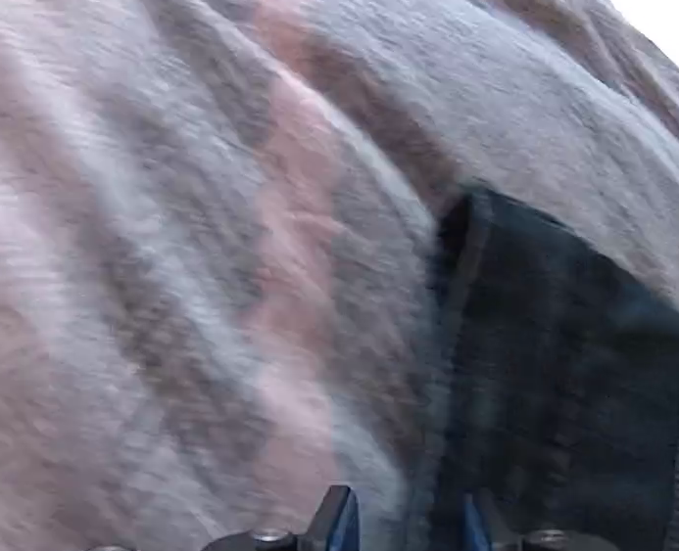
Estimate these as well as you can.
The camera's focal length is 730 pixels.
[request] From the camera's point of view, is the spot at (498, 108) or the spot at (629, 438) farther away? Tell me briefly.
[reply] Farther: the spot at (498, 108)
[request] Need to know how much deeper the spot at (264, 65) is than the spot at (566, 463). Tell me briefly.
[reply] Just about 4.1 cm.
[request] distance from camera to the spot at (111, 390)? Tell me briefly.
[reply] Close to 14.5 cm.
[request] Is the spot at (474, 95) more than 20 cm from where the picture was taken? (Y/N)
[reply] Y
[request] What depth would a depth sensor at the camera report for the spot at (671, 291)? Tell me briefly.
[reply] It's roughly 25.6 cm from the lens.
